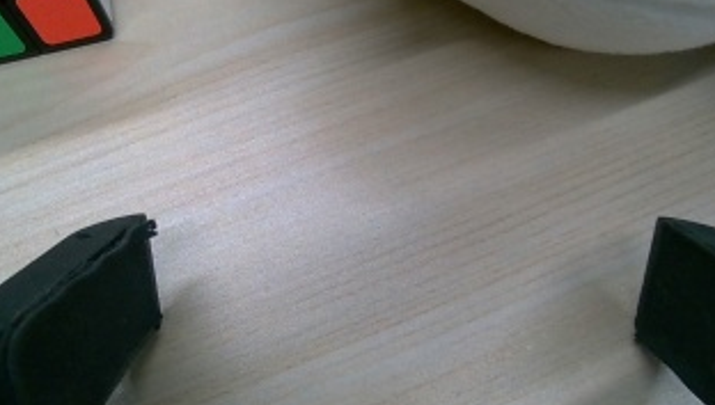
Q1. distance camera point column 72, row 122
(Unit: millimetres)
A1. 117 millimetres

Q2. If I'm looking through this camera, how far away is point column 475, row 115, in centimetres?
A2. 11.9 centimetres

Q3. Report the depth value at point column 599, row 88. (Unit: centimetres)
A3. 12.3 centimetres

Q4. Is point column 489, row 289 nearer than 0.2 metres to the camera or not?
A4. Yes

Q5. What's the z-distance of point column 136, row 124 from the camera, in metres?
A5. 0.117 metres

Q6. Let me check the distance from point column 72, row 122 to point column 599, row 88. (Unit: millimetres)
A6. 128 millimetres

